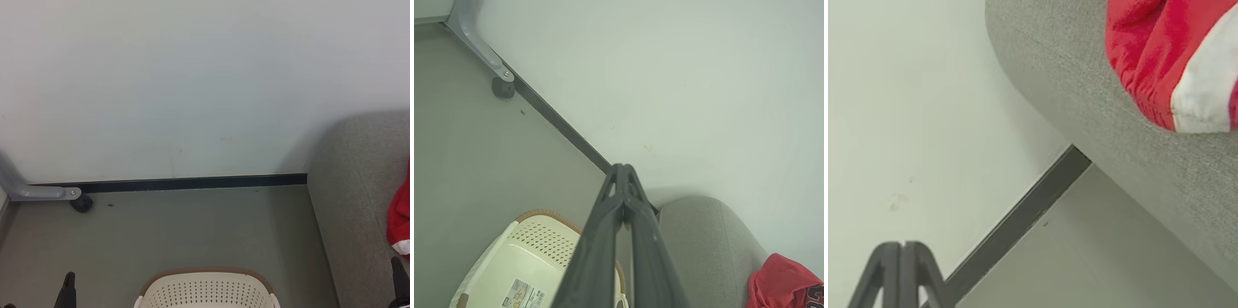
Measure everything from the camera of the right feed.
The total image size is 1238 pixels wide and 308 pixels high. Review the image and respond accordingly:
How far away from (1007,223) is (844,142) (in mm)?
277

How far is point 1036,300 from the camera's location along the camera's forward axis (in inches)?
26.72

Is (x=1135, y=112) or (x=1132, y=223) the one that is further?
(x=1132, y=223)

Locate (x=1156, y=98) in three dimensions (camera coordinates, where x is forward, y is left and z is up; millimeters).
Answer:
(220, -49, 21)

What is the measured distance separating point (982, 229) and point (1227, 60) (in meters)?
0.581

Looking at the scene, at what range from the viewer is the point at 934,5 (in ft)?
1.862

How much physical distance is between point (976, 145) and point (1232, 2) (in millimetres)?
482

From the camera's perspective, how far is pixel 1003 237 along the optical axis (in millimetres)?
755

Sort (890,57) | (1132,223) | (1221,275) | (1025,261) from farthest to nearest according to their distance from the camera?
(1025,261) > (1132,223) > (890,57) > (1221,275)

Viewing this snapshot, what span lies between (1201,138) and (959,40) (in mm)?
411

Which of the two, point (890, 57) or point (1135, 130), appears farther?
point (890, 57)

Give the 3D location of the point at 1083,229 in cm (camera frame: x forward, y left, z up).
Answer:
(69.4, -6.9, -10.4)

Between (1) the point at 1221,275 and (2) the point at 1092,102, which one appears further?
(2) the point at 1092,102

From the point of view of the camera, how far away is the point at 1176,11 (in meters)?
0.231

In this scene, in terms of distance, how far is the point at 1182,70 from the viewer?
21.3 cm

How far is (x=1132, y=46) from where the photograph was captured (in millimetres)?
251

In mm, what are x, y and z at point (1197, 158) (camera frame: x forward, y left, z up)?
(245, -73, -3)

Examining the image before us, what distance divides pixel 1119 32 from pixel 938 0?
35.4cm

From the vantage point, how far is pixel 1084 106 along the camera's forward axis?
1.091ft

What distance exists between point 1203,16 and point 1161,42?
0.017 m

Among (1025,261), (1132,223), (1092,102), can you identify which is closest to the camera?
(1092,102)

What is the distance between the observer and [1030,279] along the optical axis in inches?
27.83

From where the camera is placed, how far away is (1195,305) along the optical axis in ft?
1.770
